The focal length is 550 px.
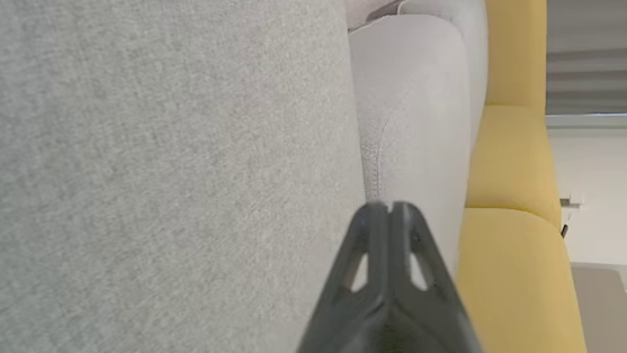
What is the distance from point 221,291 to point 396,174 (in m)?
0.484

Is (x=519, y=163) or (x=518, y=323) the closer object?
(x=518, y=323)

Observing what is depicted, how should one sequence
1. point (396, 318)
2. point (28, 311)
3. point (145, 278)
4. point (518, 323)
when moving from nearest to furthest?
1. point (396, 318)
2. point (28, 311)
3. point (145, 278)
4. point (518, 323)

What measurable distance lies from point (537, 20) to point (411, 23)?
1694 mm

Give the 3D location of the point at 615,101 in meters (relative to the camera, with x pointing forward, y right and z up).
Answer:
(3.337, 1.949, 0.487)

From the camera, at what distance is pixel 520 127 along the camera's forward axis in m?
2.342

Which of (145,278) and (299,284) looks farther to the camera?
(299,284)

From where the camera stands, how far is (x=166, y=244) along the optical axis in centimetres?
18.4

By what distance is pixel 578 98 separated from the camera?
11.183 feet

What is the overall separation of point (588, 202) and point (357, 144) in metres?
2.203

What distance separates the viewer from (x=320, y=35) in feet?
1.084

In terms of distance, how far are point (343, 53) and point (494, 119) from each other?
225.0 centimetres

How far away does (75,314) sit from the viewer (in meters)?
0.151

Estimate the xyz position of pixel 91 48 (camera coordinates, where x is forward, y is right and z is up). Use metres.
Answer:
(0.157, -0.060, 0.035)

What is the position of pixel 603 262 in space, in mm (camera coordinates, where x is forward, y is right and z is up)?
(1853, 1039, -310)

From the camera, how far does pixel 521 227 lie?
1559 mm

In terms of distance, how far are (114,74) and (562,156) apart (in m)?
2.989

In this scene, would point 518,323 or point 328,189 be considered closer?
point 328,189

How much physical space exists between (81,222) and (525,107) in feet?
9.129

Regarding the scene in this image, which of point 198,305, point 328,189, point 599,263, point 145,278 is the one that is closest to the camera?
point 145,278

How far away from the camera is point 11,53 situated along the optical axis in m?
0.134

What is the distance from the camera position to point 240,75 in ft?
0.756

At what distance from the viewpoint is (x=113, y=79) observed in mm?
163
